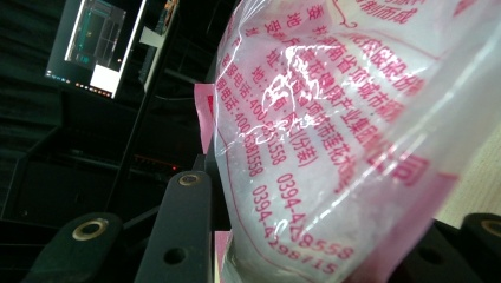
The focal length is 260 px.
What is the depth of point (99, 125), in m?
1.714
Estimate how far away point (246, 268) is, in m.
0.074
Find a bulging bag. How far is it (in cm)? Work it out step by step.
Pixel: (331, 146)
Endpoints: (214, 141), (483, 141)
Size in the image = 483 - 214 = 269 px
Physical size: about 7.8 cm
Depth = focal length * physical size / size in the image = 260 * 7.8 / 269 = 7.5 cm
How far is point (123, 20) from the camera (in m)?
1.437
